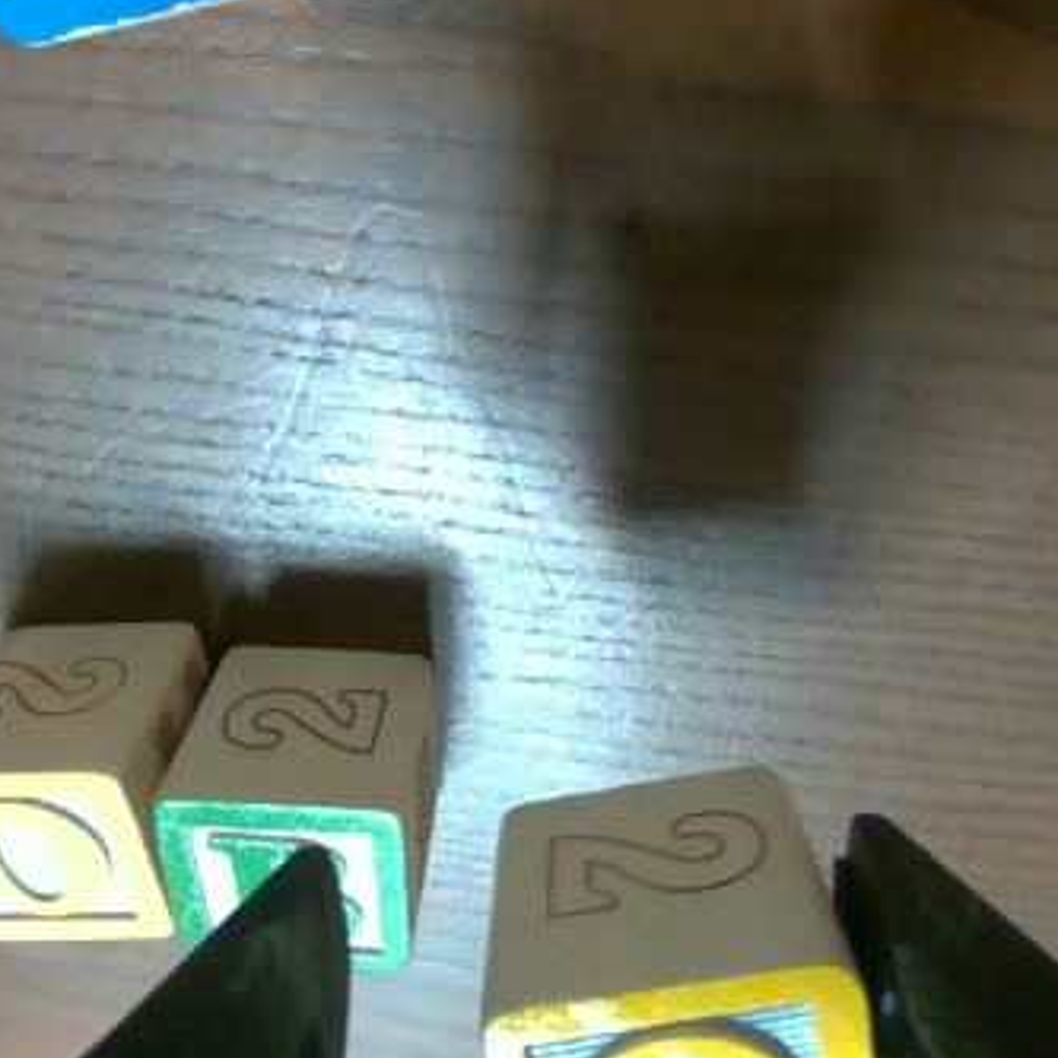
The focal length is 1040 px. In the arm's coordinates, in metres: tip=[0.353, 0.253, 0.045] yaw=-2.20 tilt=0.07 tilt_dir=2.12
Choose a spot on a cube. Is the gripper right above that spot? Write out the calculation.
Cube: at (671, 973)
Going straight down, the gripper lands at: (563, 920)
Error right in the image: about 0.009 m
Error up in the image: about 0.006 m, after correcting for the viewing angle (in raw pixels, the point is below the landing spot)
Image right, in the arm's axes = (cos(yaw), sin(yaw)) = (cos(-2.20), sin(-2.20)) = (-0.589, -0.808)
Image up, in the arm's axes = (-sin(yaw), cos(yaw)) = (0.808, -0.589)
Move = error right * image right + error up * image up = 0.009 * (-0.589, -0.808) + 0.006 * (0.808, -0.589) = (0.000, -0.011) m
Target = tip + move = (0.353, 0.253) + (0.000, -0.011) = (0.353, 0.242) m
Length of the move = sqrt(0.000^2 + (-0.011)^2) = 0.011 m
Lined up (within 0.02 m)? 0.011 < 0.02, so yes
